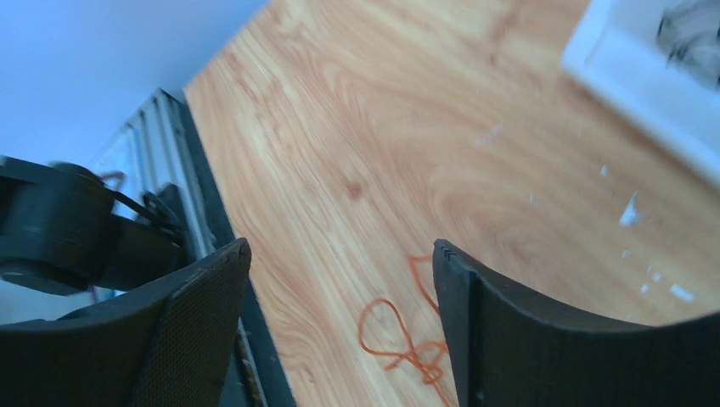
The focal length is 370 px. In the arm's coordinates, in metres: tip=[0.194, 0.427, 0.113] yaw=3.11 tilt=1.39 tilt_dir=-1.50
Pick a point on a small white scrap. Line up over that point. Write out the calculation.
Small white scrap: at (631, 216)
Going straight down, the gripper lands at: (423, 300)
Error right in the image ≈ 0.117 m
Error up in the image ≈ 0.030 m
Image right, in the arm's axes = (cos(yaw), sin(yaw)) = (cos(3.11), sin(3.11)) = (-1.000, 0.032)
Image up, in the arm's axes = (-sin(yaw), cos(yaw)) = (-0.032, -1.000)
Move = error right × image right + error up × image up = 0.117 × (-1.000, 0.032) + 0.030 × (-0.032, -1.000) = (-0.118, -0.026) m
New position = tip + move = (0.194, 0.427) + (-0.118, -0.026) = (0.076, 0.401) m
Length of the move = √((-0.118)² + (-0.026)²) = 0.121 m
Lined up to begin with (within 0.02 m)? 0.121 ≥ 0.02, so no
